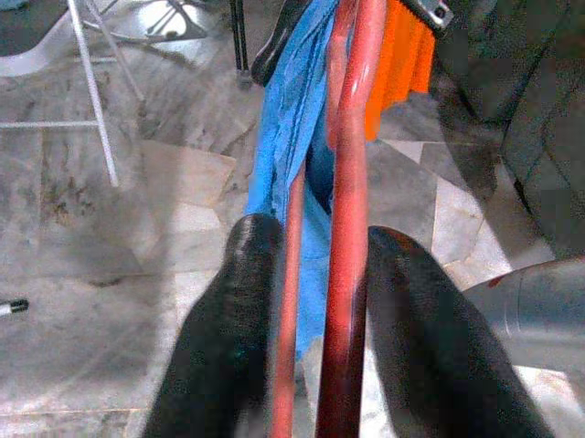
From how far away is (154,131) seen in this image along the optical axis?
1174 mm

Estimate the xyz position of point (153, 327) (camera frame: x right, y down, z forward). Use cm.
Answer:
(-32.3, 24.6, 83.4)

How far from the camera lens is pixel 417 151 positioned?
114.7 cm

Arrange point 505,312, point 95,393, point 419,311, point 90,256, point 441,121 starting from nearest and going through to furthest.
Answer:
point 419,311 < point 505,312 < point 95,393 < point 90,256 < point 441,121

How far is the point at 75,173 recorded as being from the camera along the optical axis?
1070mm

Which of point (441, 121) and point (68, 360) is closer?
point (68, 360)

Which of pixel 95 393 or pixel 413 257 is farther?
pixel 95 393

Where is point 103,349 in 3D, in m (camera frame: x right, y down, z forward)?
(-0.419, 0.285, 0.805)

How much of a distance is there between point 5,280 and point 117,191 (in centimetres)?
33.3

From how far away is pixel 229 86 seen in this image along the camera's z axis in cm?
131.2

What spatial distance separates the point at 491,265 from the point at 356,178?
0.952 m

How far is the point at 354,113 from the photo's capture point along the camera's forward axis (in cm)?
11.6

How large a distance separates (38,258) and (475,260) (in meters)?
1.085

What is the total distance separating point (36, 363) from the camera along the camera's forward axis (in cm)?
78.5

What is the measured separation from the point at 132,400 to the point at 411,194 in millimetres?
836

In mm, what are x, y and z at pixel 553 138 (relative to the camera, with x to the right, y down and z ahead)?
(603, -188, 874)

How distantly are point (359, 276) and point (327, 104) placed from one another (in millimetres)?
79

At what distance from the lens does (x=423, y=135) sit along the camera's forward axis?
3.888ft

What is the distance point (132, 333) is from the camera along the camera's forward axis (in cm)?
82.5

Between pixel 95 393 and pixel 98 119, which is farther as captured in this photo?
pixel 98 119

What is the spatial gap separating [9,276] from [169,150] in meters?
0.520

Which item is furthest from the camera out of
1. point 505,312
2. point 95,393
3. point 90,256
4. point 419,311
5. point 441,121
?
point 441,121

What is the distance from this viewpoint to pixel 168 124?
1.195 metres
